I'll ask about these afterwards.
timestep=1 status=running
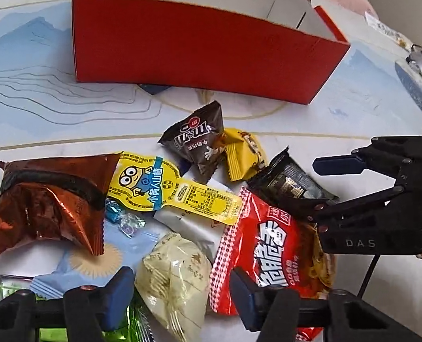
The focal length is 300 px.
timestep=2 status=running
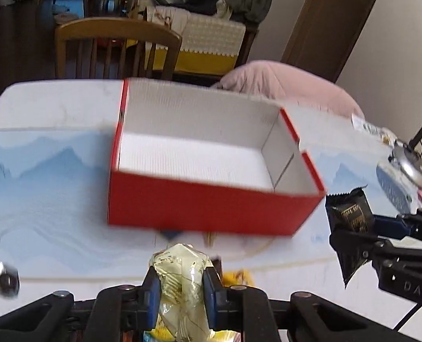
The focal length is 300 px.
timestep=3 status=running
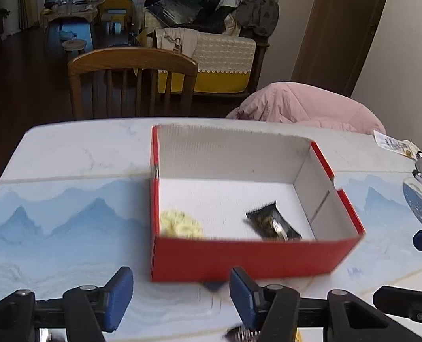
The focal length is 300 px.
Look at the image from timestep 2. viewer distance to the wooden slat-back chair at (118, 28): 927 mm
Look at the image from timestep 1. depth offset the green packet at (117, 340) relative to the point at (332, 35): -140 mm
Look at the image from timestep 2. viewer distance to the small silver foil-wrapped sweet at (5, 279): 262 mm
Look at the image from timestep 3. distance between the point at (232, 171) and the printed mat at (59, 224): 309 mm
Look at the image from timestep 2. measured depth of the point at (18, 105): 501 mm
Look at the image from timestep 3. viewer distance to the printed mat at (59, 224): 401 mm
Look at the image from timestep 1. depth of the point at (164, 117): 291 mm
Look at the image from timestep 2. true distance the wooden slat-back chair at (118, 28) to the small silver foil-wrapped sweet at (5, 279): 923 mm
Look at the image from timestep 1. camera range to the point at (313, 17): 331 mm
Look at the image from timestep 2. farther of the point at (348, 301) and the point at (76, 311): the point at (348, 301)
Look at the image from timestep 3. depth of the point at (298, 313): 91 mm
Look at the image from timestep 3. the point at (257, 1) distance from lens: 1913 mm
